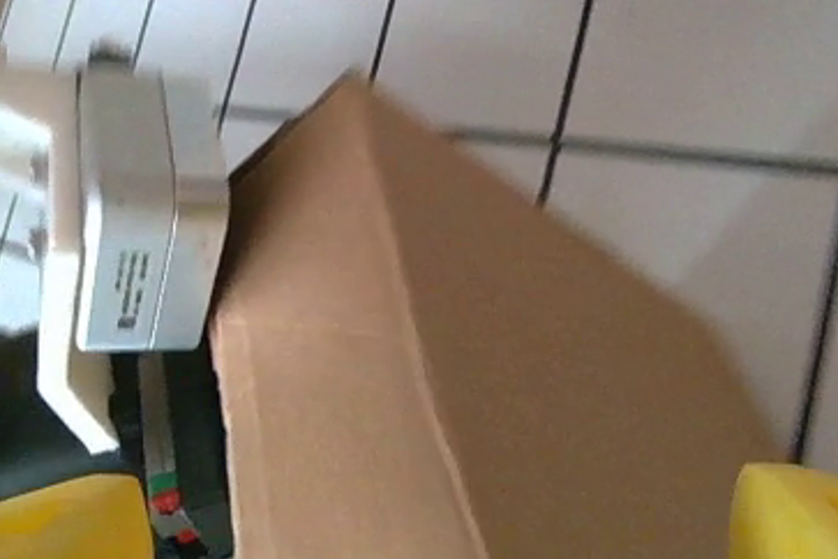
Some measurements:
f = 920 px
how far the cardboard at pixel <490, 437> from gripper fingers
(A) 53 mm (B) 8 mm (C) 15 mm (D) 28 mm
(A) 53 mm
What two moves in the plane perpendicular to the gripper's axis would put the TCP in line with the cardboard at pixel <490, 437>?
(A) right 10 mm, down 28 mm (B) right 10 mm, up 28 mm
(A) right 10 mm, down 28 mm
